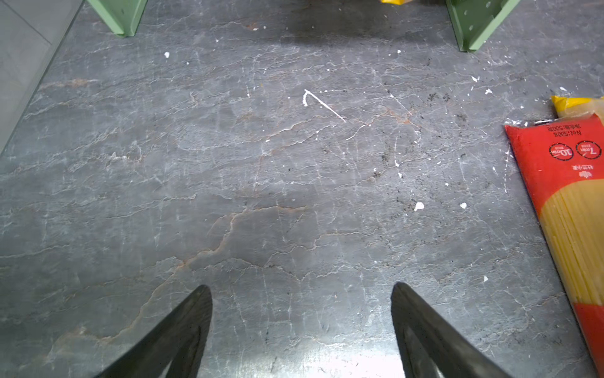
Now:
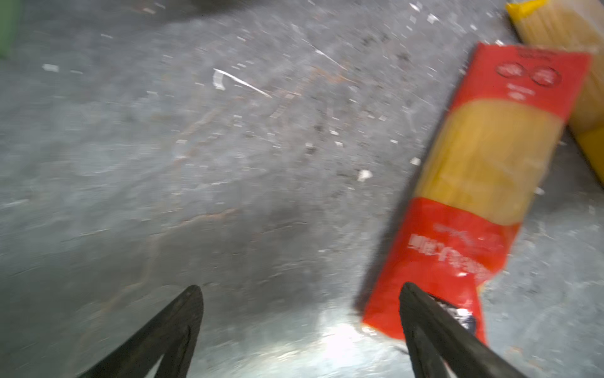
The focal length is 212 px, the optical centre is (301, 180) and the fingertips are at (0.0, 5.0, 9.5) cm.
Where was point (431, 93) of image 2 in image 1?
[481, 152]
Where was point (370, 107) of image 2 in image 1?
[429, 151]
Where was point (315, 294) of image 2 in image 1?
[365, 298]
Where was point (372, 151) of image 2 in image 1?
[427, 187]
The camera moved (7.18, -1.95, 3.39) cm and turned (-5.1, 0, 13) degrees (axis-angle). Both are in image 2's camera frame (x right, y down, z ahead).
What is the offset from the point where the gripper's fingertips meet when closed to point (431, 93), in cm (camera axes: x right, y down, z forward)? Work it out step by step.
In image 1: (481, 152)
Lens distortion: small
With the camera's turn undone = (481, 152) rotated by (5.1, 0, -13) degrees = (472, 92)
Disparity in x = 472 - 431 = 41 px
Pixels from centre = 472 - 301 = 171 px
Depth = (focal length · move right - pixels from centre · move ahead) / disparity = (212 · 7.18 - 171 · 3.39) / 41 = (1522.16 - 579.69) / 41 = 942.47 / 41 = 23.0 cm
Right of the camera ≈ 14.2 cm
Down from the camera ≈ -8.8 cm
Offset = (right, down, depth) - fingertips = (14.2, -8.8, 23.0) - (0.0, 5.0, 9.5) = (14.2, -13.8, 13.5) cm
Would the fingertips close on that exact spot? no
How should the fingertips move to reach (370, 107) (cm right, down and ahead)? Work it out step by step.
In image 1: (429, 151)
Lens distortion: small
With the camera's turn undone = (429, 151) rotated by (5.1, 0, -13) degrees = (420, 103)
Disparity in x = 420 - 370 = 50 px
Pixels from centre = 420 - 301 = 119 px
Depth = (focal length · move right - pixels from centre · move ahead) / disparity = (212 · 7.18 - 119 · 3.39) / 50 = (1522.16 - 403.41) / 50 = 1118.75 / 50 = 22.4 cm
Right of the camera ≈ 7.3 cm
Down from the camera ≈ -7.3 cm
Offset = (right, down, depth) - fingertips = (7.3, -7.3, 22.4) - (0.0, 5.0, 9.5) = (7.3, -12.3, 12.9) cm
Would the fingertips close on that exact spot? no
